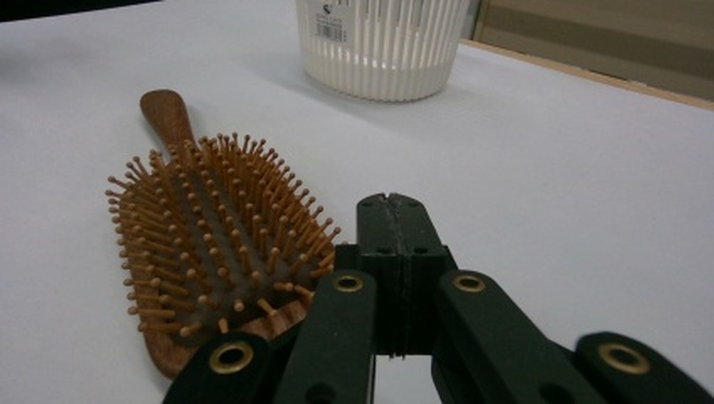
Q1. For this image, is the surface at (686, 37) less than 0.6 m away from the camera? Write 1 for yes and 0 for no.
A1. 0

Q2. Where along the depth axis is the surface at (303, 101), counting from the camera in meters? Tell me briefly.
A2. The distance from the camera to the surface at (303, 101) is 0.313 m.

Q3. How much distance separates the camera from the surface at (634, 231) in meters? Tell me briefly.
A3. From where the picture was taken, the surface at (634, 231) is about 0.207 m away.

